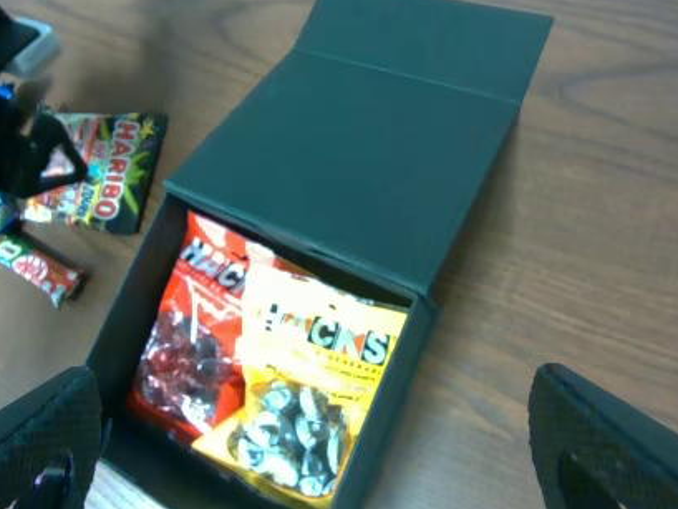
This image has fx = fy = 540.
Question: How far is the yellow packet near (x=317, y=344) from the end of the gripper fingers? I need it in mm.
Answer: 265 mm.

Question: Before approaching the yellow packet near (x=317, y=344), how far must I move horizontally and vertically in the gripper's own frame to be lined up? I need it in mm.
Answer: Right: 6 mm, then down: 156 mm.

